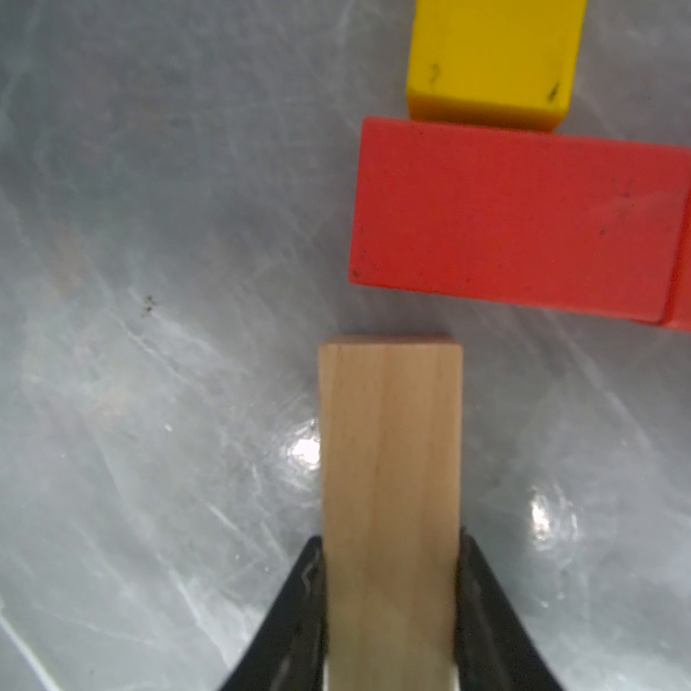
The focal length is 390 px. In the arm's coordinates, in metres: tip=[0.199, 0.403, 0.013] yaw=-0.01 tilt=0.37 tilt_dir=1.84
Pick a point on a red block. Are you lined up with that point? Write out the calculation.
Red block: pixel (530, 219)
Going straight down, the gripper lands at: (376, 559)
Offset right in the picture ≈ 0.029 m
Offset up in the picture ≈ 0.073 m
Picture right, in the arm's axes = (cos(yaw), sin(yaw)) = (cos(-0.01), sin(-0.01)) = (1.000, -0.010)
Picture up, in the arm's axes = (-sin(yaw), cos(yaw)) = (0.010, 1.000)
Move = offset right × picture right + offset up × picture up = 0.029 × (1.000, -0.010) + 0.073 × (0.010, 1.000) = (0.030, 0.073) m
Goal = tip + move = (0.199, 0.403) + (0.030, 0.073) = (0.229, 0.476) m
Distance to move = √(0.030² + 0.073²) = 0.079 m
Lined up (within 0.02 m)? 0.079 ≥ 0.02, so no
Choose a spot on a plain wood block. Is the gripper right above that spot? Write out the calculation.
Plain wood block: pixel (391, 382)
Going straight down, the gripper lands at: (376, 559)
Offset right in the picture ≈ 0.005 m
Offset up in the picture ≈ 0.044 m
Picture right, in the arm's axes = (cos(yaw), sin(yaw)) = (cos(-0.01), sin(-0.01)) = (1.000, -0.010)
Picture up, in the arm's axes = (-sin(yaw), cos(yaw)) = (0.010, 1.000)
Move = offset right × picture right + offset up × picture up = 0.005 × (1.000, -0.010) + 0.044 × (0.010, 1.000) = (0.005, 0.044) m
Goal = tip + move = (0.199, 0.403) + (0.005, 0.044) = (0.204, 0.447) m
Distance to move = √(0.005² + 0.044²) = 0.044 m
Lined up (within 0.02 m)? 0.044 ≥ 0.02, so no
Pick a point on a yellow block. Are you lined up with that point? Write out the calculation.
Yellow block: pixel (495, 51)
Going straight down, the gripper lands at: (376, 559)
Offset right in the picture ≈ 0.022 m
Offset up in the picture ≈ 0.100 m
Picture right, in the arm's axes = (cos(yaw), sin(yaw)) = (cos(-0.01), sin(-0.01)) = (1.000, -0.010)
Picture up, in the arm's axes = (-sin(yaw), cos(yaw)) = (0.010, 1.000)
Move = offset right × picture right + offset up × picture up = 0.022 × (1.000, -0.010) + 0.100 × (0.010, 1.000) = (0.023, 0.100) m
Goal = tip + move = (0.199, 0.403) + (0.023, 0.100) = (0.222, 0.503) m
Distance to move = √(0.023² + 0.100²) = 0.103 m
Lined up (within 0.02 m)? 0.103 ≥ 0.02, so no
